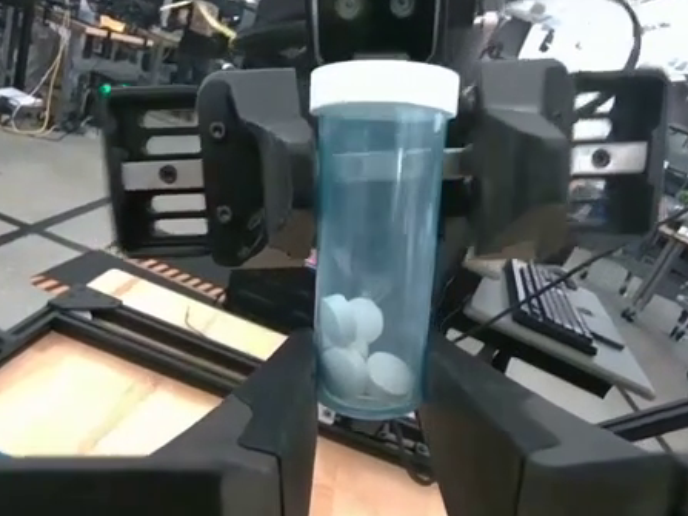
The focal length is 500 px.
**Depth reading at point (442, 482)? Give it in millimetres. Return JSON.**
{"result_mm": 88}

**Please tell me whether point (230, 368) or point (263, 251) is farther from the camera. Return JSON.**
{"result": "point (230, 368)"}

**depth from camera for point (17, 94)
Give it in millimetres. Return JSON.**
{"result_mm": 3612}

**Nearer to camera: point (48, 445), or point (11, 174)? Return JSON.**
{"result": "point (48, 445)"}

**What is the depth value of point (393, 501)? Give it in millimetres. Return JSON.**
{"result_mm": 500}

